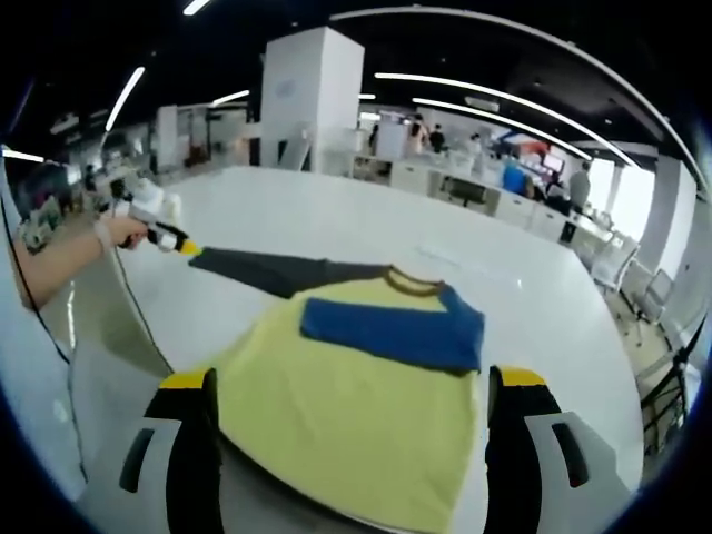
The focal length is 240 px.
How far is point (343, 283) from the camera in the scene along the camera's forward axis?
465 millimetres

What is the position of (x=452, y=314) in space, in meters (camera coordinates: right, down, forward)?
(0.185, 0.086, 0.403)

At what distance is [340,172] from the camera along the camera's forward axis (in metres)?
3.292

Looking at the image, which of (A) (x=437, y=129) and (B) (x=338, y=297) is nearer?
(B) (x=338, y=297)

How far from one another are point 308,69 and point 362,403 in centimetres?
326.2

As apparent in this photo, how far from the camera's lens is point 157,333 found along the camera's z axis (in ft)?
0.955

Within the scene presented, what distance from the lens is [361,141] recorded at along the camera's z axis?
8.208 ft

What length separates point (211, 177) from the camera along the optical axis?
1.307m

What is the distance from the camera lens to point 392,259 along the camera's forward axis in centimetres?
56.0

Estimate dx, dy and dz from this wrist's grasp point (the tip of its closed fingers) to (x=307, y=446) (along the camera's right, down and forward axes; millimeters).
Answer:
(-61, 143, 75)

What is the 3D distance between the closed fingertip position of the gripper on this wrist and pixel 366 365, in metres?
0.199

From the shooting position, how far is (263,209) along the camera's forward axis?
0.783m

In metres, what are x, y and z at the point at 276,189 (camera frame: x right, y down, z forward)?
(-0.352, -0.362, 1.016)

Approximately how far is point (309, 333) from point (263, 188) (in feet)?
3.001

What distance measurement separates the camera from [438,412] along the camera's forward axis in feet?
0.810

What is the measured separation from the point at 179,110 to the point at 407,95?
6.874 m

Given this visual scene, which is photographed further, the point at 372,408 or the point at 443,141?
the point at 443,141

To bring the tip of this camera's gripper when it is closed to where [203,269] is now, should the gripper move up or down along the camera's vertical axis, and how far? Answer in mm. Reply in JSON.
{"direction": "up", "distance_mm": 50}

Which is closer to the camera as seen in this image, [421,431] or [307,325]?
[421,431]

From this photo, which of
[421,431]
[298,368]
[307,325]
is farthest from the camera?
[307,325]

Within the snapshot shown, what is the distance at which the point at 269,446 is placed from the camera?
19.5 centimetres

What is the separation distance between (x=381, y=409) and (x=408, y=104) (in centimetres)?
863.8

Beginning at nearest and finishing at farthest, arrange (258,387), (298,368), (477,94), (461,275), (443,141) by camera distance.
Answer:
(258,387), (298,368), (461,275), (477,94), (443,141)

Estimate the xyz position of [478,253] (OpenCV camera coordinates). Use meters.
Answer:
(0.382, -0.043, 0.639)

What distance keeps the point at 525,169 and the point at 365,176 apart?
18.418 ft

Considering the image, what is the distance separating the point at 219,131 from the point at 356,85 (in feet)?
16.924

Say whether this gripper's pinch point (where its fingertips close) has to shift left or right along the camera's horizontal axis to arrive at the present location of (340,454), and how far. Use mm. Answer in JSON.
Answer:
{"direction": "left", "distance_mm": 24}
